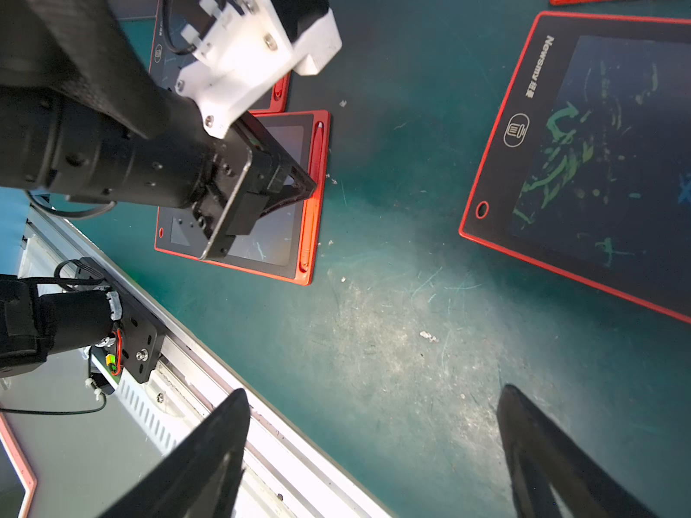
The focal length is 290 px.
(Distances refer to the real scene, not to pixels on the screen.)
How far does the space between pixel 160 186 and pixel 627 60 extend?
0.879ft

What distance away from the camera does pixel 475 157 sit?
0.642 ft

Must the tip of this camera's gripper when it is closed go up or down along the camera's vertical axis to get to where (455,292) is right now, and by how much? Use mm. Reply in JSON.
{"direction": "up", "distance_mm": 23}

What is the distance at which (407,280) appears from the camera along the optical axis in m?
0.22

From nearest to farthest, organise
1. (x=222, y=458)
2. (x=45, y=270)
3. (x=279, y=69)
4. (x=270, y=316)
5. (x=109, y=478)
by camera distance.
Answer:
(x=222, y=458), (x=279, y=69), (x=270, y=316), (x=109, y=478), (x=45, y=270)

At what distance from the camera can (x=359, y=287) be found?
9.43 inches

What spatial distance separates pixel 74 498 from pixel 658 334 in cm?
67.1

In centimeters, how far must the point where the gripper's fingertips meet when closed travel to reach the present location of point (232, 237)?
11.5

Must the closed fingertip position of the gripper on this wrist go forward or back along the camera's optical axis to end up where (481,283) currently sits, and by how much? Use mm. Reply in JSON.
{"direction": "forward", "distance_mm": 97}

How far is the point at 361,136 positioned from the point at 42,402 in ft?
2.05

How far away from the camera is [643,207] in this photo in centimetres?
15.1

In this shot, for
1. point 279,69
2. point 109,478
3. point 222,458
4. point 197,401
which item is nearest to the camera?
point 222,458

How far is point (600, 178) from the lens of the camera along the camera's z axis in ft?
0.53

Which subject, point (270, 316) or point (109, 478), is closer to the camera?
point (270, 316)

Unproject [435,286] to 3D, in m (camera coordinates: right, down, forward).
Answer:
(0.067, 0.018, 0.210)

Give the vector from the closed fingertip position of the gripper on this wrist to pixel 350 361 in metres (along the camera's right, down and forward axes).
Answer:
(-0.003, 0.033, 0.147)

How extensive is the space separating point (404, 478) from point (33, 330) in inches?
14.89

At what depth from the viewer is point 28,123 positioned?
0.11 metres

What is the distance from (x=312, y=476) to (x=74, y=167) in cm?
26.2

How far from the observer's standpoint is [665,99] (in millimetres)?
145

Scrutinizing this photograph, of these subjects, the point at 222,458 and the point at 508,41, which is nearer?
the point at 222,458

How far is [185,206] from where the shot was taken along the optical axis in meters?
0.17

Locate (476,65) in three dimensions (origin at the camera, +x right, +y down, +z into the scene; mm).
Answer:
(94, -129, 195)

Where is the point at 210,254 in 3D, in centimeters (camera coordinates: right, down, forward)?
(-7.3, -0.3, 16.6)

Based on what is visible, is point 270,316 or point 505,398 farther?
point 270,316

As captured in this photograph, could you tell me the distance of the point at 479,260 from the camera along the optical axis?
0.20m

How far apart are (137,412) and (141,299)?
4.92 inches
